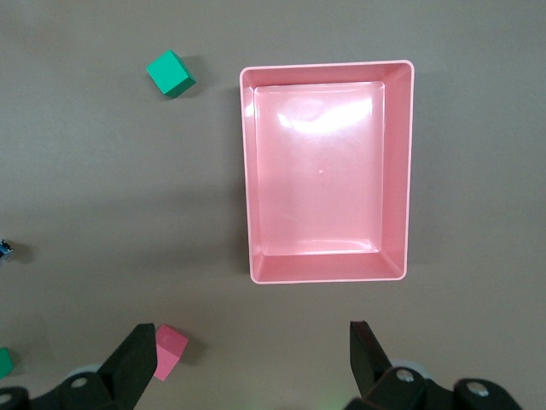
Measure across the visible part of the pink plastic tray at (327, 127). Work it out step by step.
Physical size ~ 32.4 cm
Opposite edges: (326, 65), (333, 280)
Apparent size = sqrt((333 - 326)**2 + (280 - 65)**2) = 215 px
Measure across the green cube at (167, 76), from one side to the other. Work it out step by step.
Physical size ~ 5.2 cm
Opposite edges: (157, 84), (184, 65)
Apparent size = sqrt((184 - 157)**2 + (84 - 65)**2) = 33 px
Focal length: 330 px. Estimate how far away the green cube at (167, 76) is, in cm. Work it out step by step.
Depth = focal length * physical size / apparent size = 330 * 5.2 / 33 = 52.0 cm
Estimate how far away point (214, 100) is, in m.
0.557
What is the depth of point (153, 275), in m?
0.625
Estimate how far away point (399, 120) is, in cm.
49.5
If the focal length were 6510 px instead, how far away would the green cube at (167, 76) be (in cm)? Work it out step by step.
Depth = focal length * physical size / apparent size = 6510 * 5.2 / 33 = 1025.8 cm
